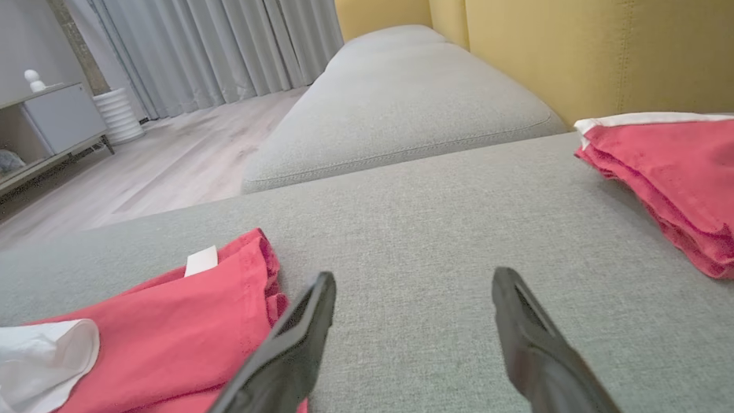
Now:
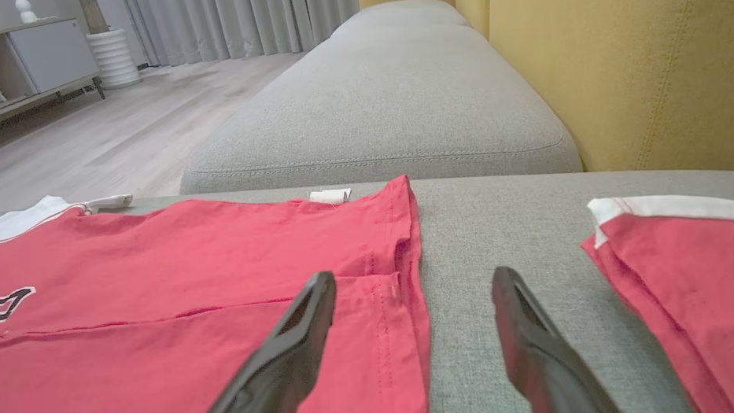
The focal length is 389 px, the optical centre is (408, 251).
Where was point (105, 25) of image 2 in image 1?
[107, 86]
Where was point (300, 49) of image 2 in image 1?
[291, 86]
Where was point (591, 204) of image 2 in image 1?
[577, 124]
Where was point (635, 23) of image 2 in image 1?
[594, 17]
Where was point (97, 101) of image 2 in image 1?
[108, 156]
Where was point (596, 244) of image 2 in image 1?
[583, 147]
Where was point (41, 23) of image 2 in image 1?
[51, 90]
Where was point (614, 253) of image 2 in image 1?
[594, 147]
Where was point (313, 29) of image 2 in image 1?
[301, 67]
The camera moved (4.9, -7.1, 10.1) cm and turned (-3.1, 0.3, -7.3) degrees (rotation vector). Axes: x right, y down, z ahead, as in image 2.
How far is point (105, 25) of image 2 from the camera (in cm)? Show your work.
Same point in image 1: (107, 86)
Lens distortion: too large to triangulate
Estimated depth: about 262.6 cm
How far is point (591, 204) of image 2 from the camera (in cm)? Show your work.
Same point in image 1: (577, 124)
Lens distortion: small
Corrected for the turn = (577, 124) rotated by (3.1, -0.3, 7.3) degrees = (594, 124)
Shift in y = 124 - 204 = -80 px
Pixels from centre = 124 - 251 = -127 px
Depth = (focal length * move down - pixels from centre * move ahead) / shift = (389 * (-7.1) - (-127) * 10.1) / (-80) = (-2761.9 - (-1282.7)) / (-80) = -1479.2 / (-80) = 18.5 cm
